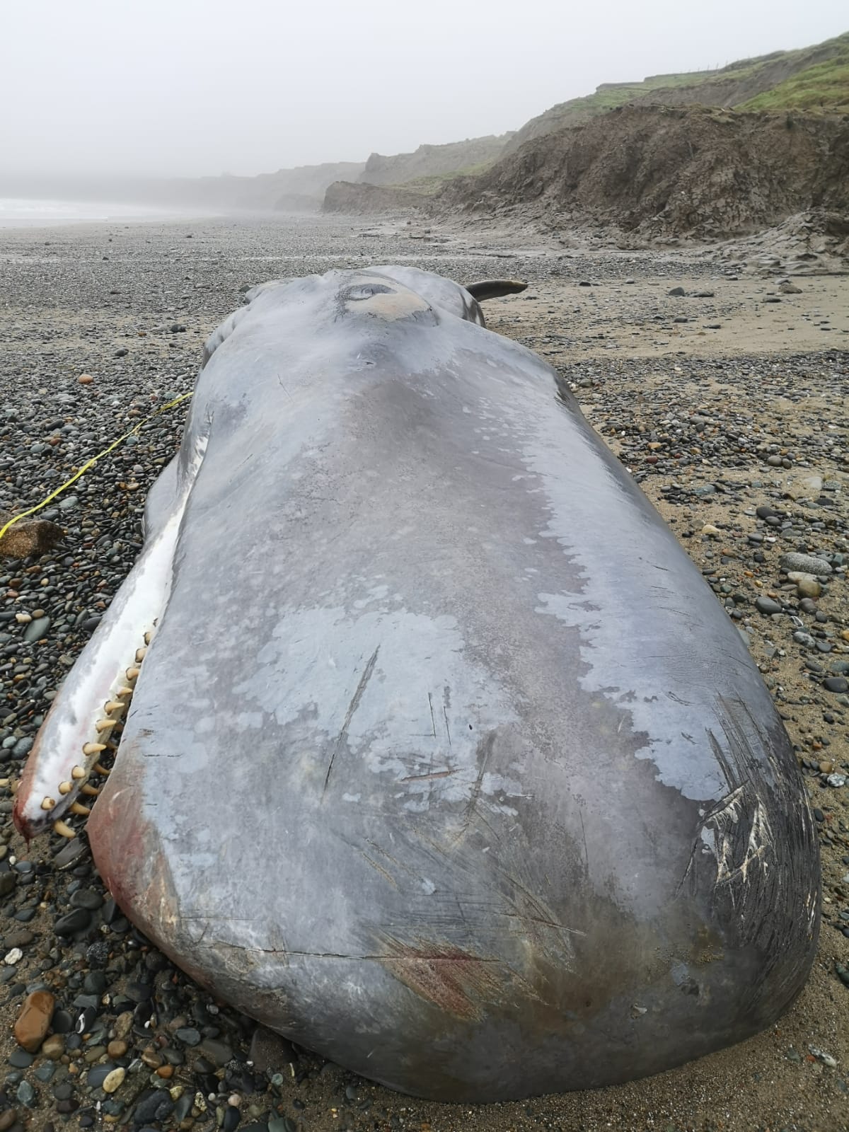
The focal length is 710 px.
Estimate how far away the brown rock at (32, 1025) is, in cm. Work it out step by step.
Edge pixels: (48, 991), (22, 1048)
Real span ≈ 12.9 cm
Span in the image = √((48 - 22)² + (1048 - 991)²) = 63 px
Distance = focal length × real span / span in the image = 710 × 12.9 / 63 = 145.4 cm
